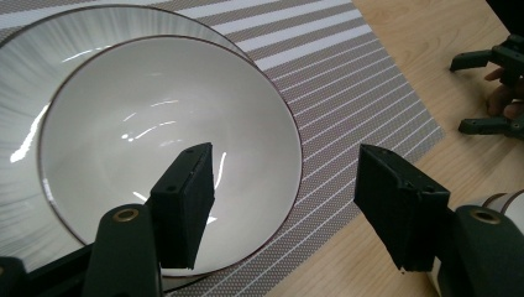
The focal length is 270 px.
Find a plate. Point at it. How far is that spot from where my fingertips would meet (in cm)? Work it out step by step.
Where the fingertips would meet: at (286, 164), depth: about 11.2 cm
Plate: at (168, 94), depth: about 19.6 cm
Forward = object depth - fingertip depth = 19.6 - 11.2 = 8.4 cm
Right of the fingertips: about -7.8 cm
Down from the fingertips: about -4.6 cm
Distance = sqrt(forward^2 + right^2 + down^2) = sqrt(8.4^2 + (-7.8)^2 + (-4.6)^2) = 12.4 cm
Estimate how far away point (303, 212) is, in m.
0.212
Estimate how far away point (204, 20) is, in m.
0.237
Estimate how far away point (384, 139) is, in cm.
27.0
